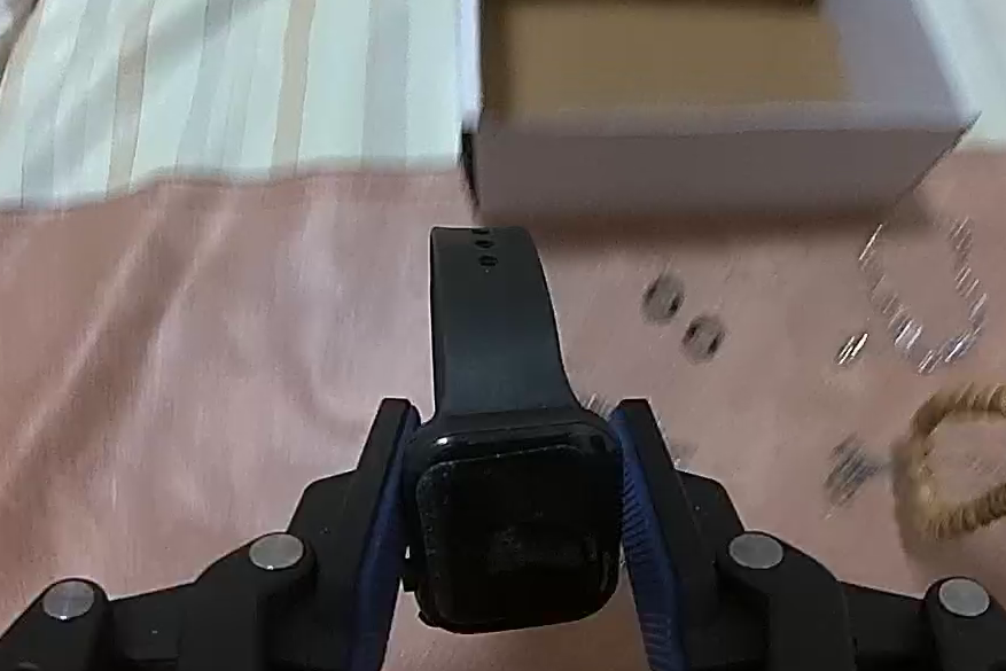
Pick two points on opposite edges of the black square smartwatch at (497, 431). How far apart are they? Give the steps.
Actual size ≈ 2.7 cm
Edges: (419, 431), (608, 431)
Size in the image = 608 - 419 = 189 px
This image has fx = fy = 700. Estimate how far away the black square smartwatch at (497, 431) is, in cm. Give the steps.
Depth = focal length * actual size / size in the image = 700 * 2.7 / 189 = 10.0 cm
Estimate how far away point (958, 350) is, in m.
0.249
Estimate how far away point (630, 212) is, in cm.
26.9
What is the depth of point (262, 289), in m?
0.256
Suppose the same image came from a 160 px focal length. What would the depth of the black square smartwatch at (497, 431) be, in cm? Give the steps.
Depth = focal length * actual size / size in the image = 160 * 2.7 / 189 = 2.3 cm
